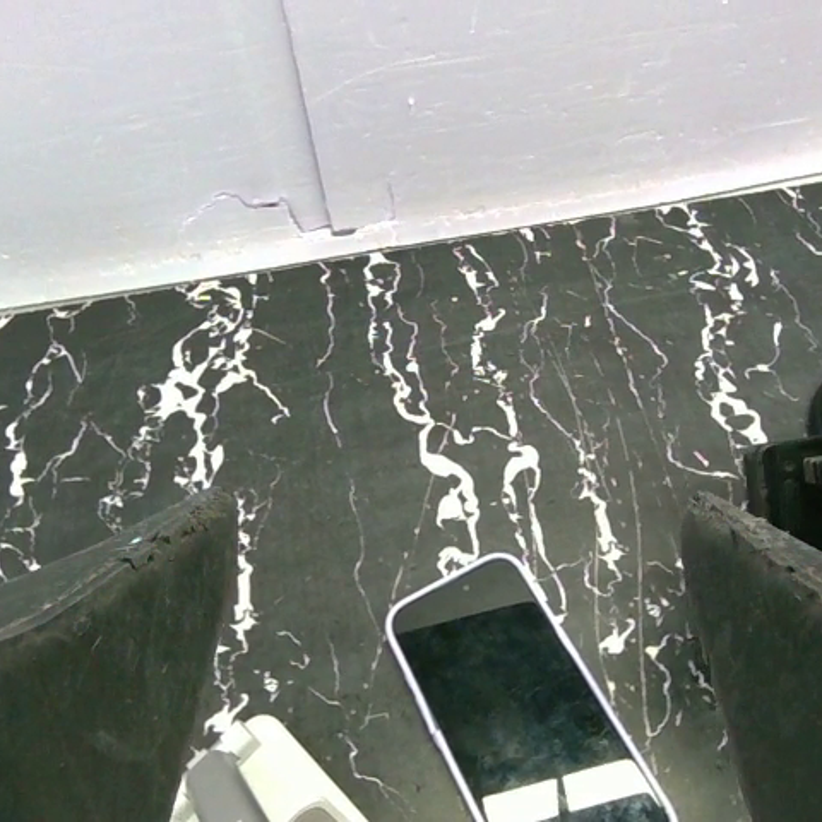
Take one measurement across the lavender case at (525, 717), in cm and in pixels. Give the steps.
Physical size ≈ 7.6 cm
Edge pixels: (447, 766), (591, 677)
Apparent size = √((591 - 447)² + (766 - 677)²) = 169 px
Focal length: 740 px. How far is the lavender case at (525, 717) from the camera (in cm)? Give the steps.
Depth = focal length · physical size / apparent size = 740 · 7.6 / 169 = 33.3 cm
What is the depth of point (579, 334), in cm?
46.4
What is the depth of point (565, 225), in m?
0.52
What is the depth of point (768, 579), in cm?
10.7
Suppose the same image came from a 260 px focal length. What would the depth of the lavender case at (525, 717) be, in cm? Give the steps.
Depth = focal length · physical size / apparent size = 260 · 7.6 / 169 = 11.7 cm
